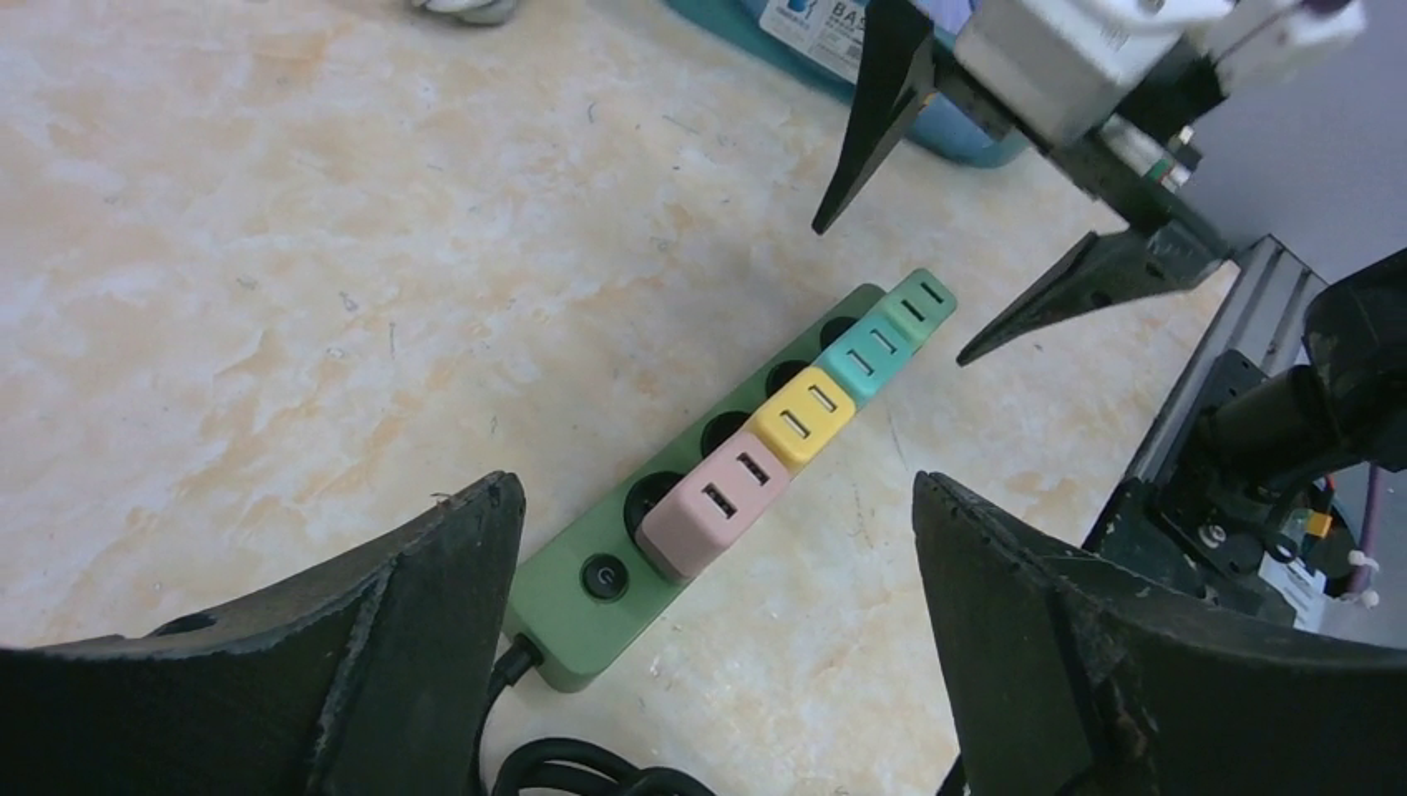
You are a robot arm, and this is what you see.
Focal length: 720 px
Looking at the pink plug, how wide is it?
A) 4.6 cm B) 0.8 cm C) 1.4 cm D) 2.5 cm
D)
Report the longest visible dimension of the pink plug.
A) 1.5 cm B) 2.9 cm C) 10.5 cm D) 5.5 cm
D)
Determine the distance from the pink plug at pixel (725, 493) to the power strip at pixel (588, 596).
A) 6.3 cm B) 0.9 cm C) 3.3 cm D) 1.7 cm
A)
